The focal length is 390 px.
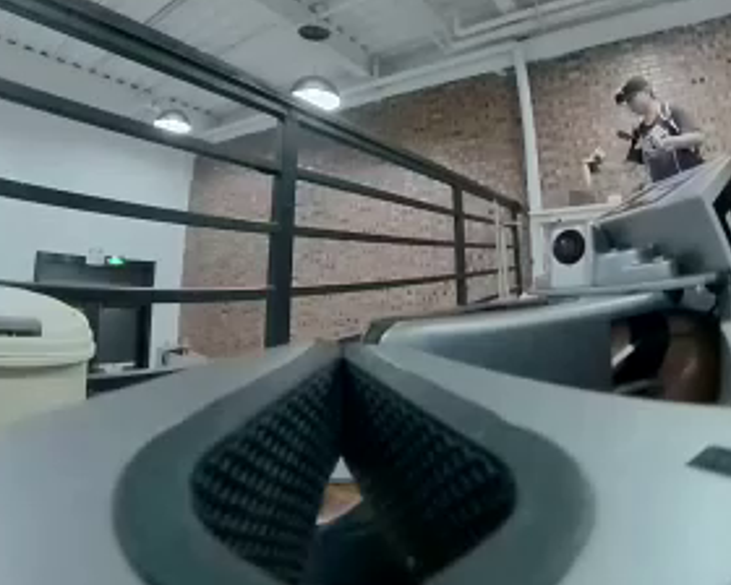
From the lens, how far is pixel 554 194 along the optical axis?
361.1 centimetres

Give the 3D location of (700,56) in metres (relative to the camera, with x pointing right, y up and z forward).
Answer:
(3.301, 1.911, 2.688)

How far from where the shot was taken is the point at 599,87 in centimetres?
321.8

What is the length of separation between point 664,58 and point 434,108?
251.2cm

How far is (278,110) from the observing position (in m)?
1.100

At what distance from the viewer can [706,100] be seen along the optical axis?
2760 millimetres

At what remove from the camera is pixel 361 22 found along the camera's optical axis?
3.579 metres

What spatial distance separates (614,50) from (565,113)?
33.25 inches

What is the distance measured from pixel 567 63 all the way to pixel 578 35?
1.033 feet

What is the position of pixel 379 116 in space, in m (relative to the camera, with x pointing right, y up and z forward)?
(0.198, 2.120, 4.490)

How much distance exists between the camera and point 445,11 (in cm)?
329.1

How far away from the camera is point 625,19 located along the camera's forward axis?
2.870 m

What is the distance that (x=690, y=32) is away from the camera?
2.683 metres

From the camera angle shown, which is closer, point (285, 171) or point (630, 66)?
point (285, 171)

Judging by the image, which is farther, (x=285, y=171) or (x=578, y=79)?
(x=578, y=79)

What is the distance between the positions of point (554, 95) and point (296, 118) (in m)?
3.403
